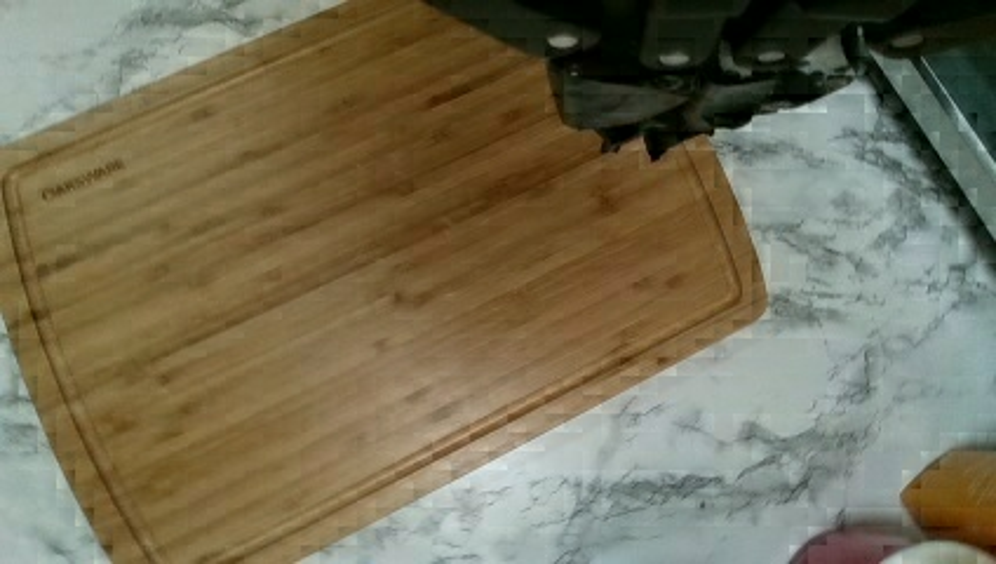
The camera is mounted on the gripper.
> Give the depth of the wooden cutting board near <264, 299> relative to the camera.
About 42.5cm
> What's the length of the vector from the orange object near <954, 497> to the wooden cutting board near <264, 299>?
About 42.2cm
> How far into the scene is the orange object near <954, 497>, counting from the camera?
About 42.7cm
